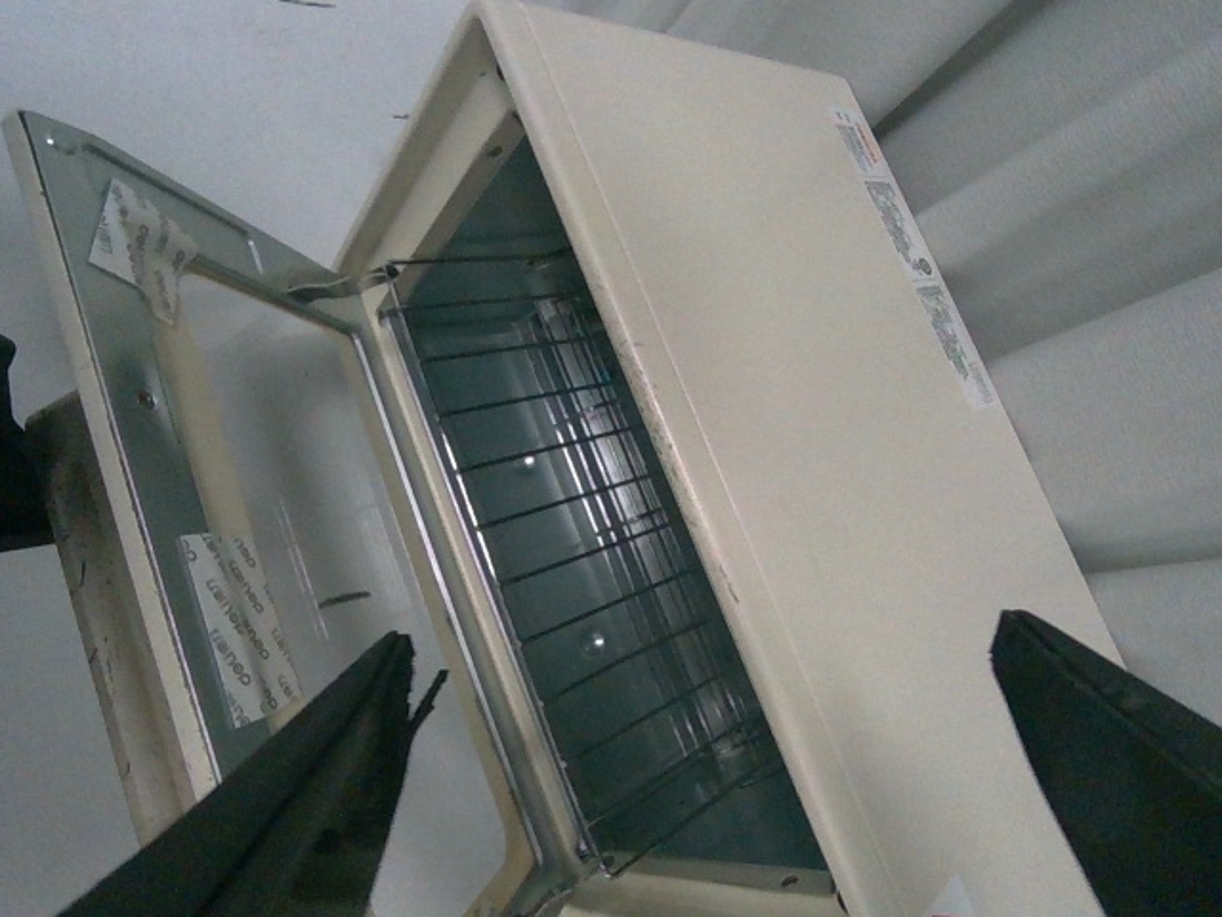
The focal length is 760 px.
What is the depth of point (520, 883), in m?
0.303
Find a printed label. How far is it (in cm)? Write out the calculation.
Location: (923, 272)
Endpoints: (844, 108), (986, 405)
Size in the image = sqrt((986 - 844)^2 + (405 - 108)^2) = 329 px
Real size: about 14.8 cm
Distance = focal length * real size / size in the image = 760 * 14.8 / 329 = 34.2 cm
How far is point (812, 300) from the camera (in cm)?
27.0
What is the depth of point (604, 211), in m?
0.221
